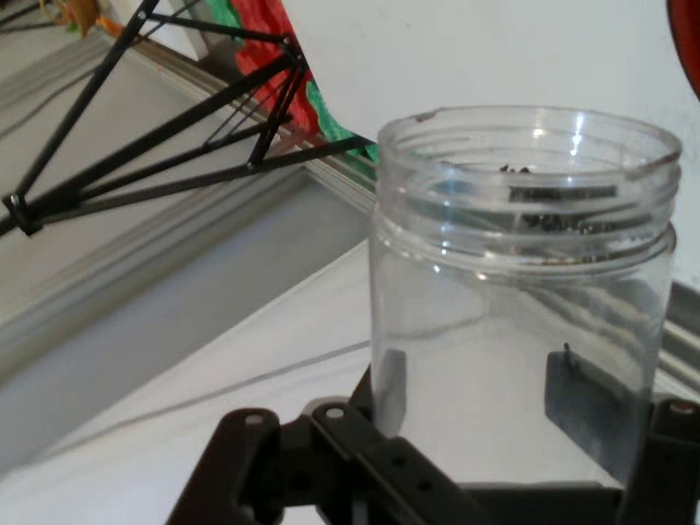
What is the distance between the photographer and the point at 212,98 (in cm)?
93.7

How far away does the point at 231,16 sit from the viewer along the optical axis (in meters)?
1.165

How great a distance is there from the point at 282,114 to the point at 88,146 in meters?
1.079

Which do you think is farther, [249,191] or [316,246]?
[249,191]

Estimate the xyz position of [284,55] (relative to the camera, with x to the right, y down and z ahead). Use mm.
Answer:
(-94, -301, 958)

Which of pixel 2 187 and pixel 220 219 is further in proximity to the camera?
pixel 2 187

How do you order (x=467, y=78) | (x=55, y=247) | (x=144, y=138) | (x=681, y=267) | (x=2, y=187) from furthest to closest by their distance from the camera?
1. (x=2, y=187)
2. (x=55, y=247)
3. (x=144, y=138)
4. (x=467, y=78)
5. (x=681, y=267)

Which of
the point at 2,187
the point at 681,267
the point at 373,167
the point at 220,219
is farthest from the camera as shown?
the point at 2,187

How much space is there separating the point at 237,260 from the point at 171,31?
1.899ft

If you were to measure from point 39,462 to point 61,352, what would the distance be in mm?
214

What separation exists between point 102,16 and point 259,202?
1205mm

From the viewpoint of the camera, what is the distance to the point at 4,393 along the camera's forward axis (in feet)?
3.277

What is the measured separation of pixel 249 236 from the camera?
111.3 cm

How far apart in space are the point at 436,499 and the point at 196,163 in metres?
1.283

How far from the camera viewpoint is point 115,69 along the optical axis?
2225 mm

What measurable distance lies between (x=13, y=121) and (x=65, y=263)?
3.601ft

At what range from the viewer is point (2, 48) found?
273.7cm

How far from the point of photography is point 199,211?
1.129 m

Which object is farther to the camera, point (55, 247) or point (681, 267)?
point (55, 247)

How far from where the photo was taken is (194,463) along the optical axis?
77.5 cm

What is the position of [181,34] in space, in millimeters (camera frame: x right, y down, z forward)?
(-330, -448, 1304)

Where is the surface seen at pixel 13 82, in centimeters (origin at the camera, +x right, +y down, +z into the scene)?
(-121.0, -65.2, 240.2)

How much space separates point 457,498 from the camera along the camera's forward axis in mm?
101
